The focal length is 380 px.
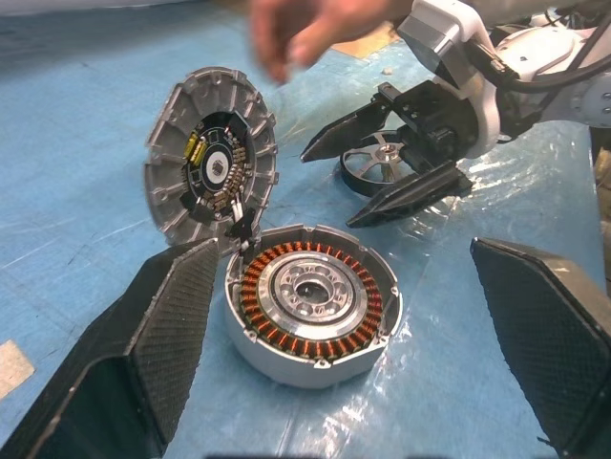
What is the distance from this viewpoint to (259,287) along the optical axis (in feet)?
0.649

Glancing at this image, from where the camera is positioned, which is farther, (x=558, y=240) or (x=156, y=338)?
(x=558, y=240)

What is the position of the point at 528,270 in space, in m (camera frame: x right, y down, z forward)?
(0.045, 0.009, 0.077)

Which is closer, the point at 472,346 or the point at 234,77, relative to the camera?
the point at 234,77

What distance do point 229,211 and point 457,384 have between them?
0.511 feet

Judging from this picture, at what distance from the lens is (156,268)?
76 mm

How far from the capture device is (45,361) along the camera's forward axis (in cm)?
18.3

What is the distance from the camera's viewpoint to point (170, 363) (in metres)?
0.072

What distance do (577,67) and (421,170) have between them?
11.2 cm

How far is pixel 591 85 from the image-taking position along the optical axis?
0.821 ft

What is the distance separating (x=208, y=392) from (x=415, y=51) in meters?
0.223

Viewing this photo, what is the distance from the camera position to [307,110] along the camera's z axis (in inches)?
16.95

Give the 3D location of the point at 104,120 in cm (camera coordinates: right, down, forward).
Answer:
(-19.7, -10.2, 35.8)

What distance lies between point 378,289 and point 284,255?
0.056m

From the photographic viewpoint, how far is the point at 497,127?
0.242 metres

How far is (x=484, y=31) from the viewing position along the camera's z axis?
0.198 meters

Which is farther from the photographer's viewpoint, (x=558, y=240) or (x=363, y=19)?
(x=558, y=240)

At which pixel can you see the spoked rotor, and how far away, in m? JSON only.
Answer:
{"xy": [380, 153], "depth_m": 0.322}
